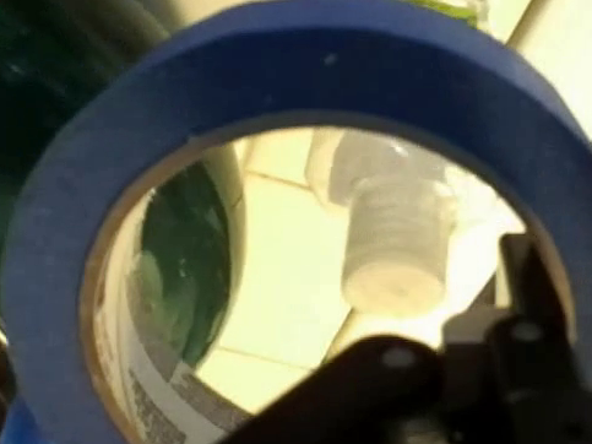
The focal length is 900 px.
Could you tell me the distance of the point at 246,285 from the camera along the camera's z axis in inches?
14.73

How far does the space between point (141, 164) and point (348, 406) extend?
49 mm

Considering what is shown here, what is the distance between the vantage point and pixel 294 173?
315 mm

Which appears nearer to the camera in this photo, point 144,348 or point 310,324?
point 144,348

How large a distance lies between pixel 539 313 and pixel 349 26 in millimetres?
50

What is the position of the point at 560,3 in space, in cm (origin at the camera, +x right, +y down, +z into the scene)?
(7.2, -6.0, 23.5)

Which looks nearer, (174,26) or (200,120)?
(200,120)

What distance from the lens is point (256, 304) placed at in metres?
0.385

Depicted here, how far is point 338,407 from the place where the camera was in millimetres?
110

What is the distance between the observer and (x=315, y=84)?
124 millimetres

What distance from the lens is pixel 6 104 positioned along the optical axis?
0.207m

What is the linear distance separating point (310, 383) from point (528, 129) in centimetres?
4.6

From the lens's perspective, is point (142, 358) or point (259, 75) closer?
point (259, 75)

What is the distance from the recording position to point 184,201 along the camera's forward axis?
0.248m

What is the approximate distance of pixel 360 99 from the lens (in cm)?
12.5

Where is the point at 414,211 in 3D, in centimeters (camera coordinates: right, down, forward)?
(2.8, -0.2, 20.7)

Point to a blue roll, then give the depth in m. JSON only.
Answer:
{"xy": [320, 68], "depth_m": 0.123}
